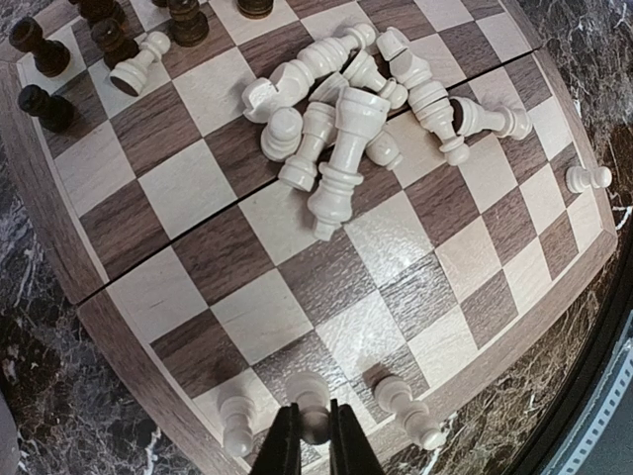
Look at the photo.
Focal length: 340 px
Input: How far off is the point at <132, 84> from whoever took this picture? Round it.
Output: Approximately 11 cm.
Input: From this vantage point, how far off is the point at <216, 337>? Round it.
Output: Looks like 13 cm.
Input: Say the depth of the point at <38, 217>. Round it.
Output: It's roughly 11 cm from the lens.
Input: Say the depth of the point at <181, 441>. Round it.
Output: I'd estimate 13 cm.
